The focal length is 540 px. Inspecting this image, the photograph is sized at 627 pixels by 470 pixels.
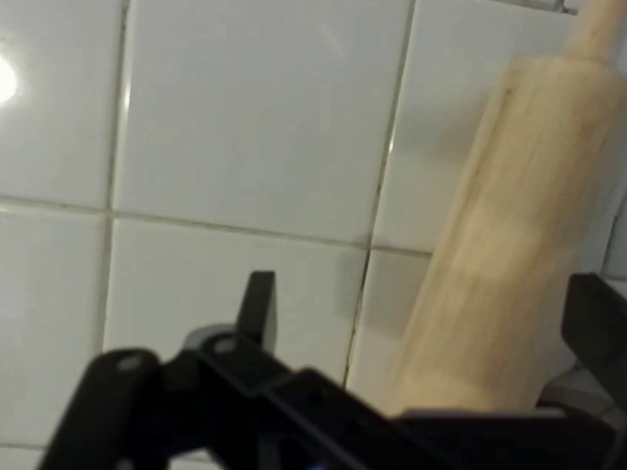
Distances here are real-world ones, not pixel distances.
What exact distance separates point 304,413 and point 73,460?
3.6 cm

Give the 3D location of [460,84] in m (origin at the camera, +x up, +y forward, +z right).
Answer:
(0.064, 0.226, 0.062)

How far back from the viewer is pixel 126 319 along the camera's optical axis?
9.33 inches

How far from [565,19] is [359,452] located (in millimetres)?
213

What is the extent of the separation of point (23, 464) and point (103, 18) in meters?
0.199

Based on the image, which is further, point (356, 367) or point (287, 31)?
point (356, 367)

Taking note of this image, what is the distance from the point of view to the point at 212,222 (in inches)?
9.10

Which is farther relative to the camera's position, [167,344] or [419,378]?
[167,344]

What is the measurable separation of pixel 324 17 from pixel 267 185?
7.2 cm

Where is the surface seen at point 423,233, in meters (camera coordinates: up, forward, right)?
(0.001, 0.240, 0.049)

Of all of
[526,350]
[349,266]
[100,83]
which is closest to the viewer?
[526,350]

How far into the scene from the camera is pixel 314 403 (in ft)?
0.297

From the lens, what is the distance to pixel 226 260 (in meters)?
0.235

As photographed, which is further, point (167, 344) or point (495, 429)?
point (167, 344)

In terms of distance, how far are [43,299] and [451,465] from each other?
207mm

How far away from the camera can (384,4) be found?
0.711ft

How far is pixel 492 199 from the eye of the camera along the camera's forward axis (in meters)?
0.190

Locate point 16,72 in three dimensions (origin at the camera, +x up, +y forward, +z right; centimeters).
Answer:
(6.4, 21.2, -11.6)

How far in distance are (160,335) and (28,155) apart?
9.2 cm

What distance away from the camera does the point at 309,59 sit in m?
0.219

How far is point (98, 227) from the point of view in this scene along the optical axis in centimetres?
22.8

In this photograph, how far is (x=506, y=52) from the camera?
0.737 feet

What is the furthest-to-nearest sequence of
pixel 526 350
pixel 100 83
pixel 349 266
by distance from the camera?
pixel 349 266
pixel 100 83
pixel 526 350
